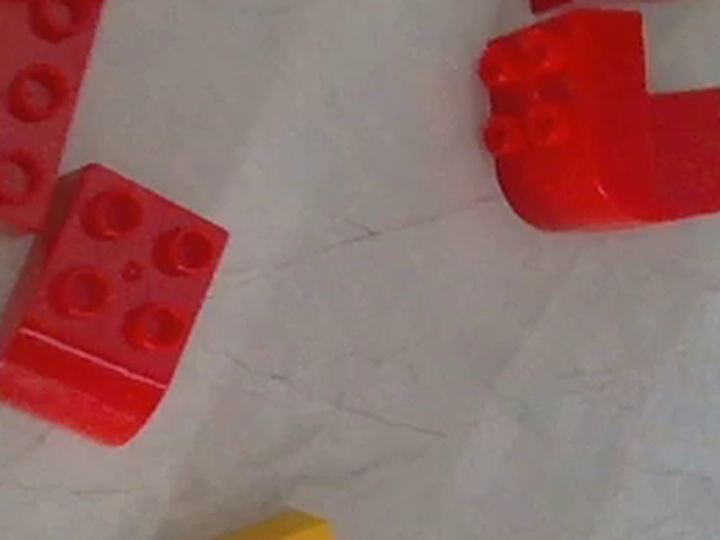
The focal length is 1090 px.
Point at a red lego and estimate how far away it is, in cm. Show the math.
Location: (114, 281)
Edges: (54, 421), (154, 192)
Size in the image = sqrt((154 - 54)^2 + (421 - 192)^2) = 250 px
Real size ≈ 4.8 cm
Depth = focal length * real size / size in the image = 1090 * 4.8 / 250 = 20.9 cm
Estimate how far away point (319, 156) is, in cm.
24.3
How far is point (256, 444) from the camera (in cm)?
23.8
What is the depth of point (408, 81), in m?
0.252
